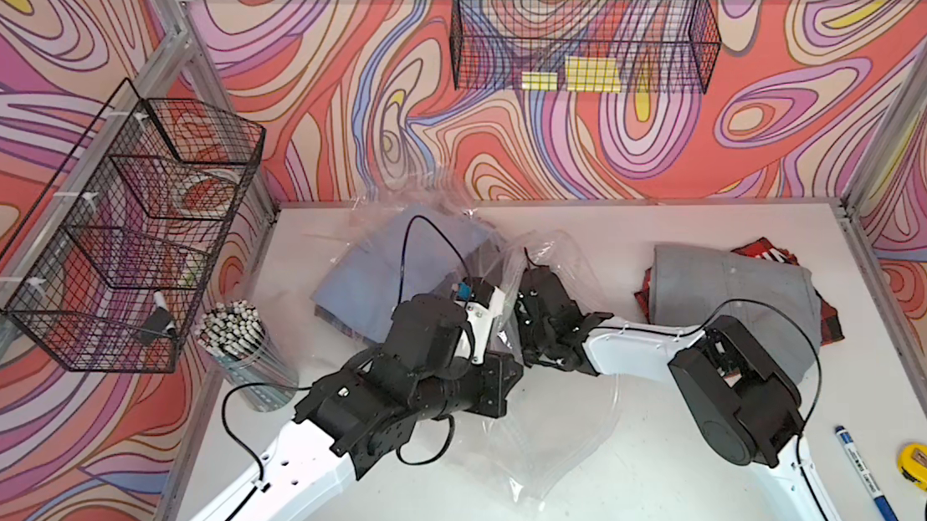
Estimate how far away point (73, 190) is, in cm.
72.4
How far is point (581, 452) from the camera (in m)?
0.828
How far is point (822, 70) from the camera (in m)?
1.057
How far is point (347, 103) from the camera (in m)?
1.097
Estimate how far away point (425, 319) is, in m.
0.548
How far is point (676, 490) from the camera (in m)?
0.867
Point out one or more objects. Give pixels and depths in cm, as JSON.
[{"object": "yellow sticky note pads", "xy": [581, 77], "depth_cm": 84.7}, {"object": "yellow tape measure", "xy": [918, 463], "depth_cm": 86.9}]
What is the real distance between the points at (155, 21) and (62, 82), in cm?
24.6
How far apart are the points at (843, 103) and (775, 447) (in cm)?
75.5
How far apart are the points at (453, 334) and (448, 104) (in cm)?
63.8
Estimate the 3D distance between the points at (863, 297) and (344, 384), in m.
0.943
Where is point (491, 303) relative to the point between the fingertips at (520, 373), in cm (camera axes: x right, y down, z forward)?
-3.1, -9.0, -6.6
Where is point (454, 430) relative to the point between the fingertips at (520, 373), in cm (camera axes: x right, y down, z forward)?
-6.9, 4.5, -9.0
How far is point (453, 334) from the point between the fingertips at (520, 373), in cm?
20.0
